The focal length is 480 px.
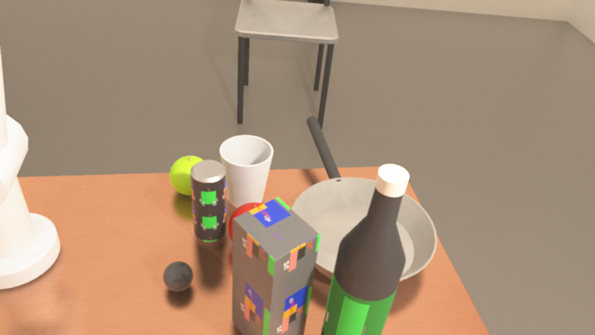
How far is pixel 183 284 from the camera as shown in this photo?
673 mm

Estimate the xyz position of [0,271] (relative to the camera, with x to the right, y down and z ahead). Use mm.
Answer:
(-407, 143, 652)

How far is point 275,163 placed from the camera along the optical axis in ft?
6.66

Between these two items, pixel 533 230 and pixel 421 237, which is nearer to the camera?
pixel 421 237

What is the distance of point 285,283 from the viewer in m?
0.54

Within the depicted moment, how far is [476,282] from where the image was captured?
1.61 metres

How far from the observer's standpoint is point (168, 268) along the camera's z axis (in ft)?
2.22

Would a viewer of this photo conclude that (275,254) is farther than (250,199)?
No

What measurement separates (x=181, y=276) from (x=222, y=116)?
1676 mm

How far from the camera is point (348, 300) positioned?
0.54 m

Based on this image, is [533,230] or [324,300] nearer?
[324,300]

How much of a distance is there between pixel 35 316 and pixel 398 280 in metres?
0.49

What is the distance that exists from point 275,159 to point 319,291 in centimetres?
136.4

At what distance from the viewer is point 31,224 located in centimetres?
69.0

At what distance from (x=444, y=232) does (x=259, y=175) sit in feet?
3.92

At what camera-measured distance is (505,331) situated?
4.809 ft

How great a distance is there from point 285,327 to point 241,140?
354 mm

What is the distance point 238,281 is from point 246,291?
0.63 inches

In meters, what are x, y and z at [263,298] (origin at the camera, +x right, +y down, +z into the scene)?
(-0.040, 0.153, 0.554)

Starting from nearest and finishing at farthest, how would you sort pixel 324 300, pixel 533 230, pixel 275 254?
pixel 275 254
pixel 324 300
pixel 533 230

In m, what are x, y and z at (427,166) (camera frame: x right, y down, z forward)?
(0.580, -0.004, 2.113)

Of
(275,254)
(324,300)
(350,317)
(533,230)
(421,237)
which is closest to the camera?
(275,254)

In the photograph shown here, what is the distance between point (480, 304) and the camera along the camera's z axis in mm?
1537
